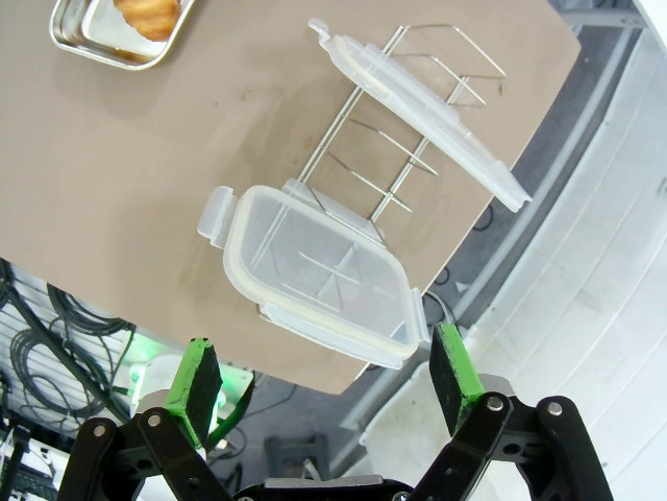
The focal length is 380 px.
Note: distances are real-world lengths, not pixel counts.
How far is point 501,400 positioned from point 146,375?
24.58 inches

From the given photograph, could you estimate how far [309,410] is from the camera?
5.601 feet

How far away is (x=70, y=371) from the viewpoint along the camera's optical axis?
54.7 centimetres

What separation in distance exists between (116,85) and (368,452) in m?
1.927

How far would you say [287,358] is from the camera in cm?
46.9

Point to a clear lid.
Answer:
(318, 276)

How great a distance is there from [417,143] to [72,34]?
1.271ft

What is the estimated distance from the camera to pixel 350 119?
0.365 metres

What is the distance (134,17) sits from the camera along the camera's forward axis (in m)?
0.240

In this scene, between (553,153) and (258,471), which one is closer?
(553,153)

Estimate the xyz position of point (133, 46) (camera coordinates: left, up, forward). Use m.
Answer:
(0.198, 0.204, 0.290)

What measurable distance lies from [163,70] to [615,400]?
148.9cm

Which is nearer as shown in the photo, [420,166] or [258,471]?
[420,166]

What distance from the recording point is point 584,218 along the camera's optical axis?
136.4cm

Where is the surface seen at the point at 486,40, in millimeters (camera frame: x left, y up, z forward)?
(-164, 239, 350)

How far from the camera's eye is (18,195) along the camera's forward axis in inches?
12.68

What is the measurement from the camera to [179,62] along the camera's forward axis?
0.309 m

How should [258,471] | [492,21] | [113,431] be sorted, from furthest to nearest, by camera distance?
[258,471], [492,21], [113,431]
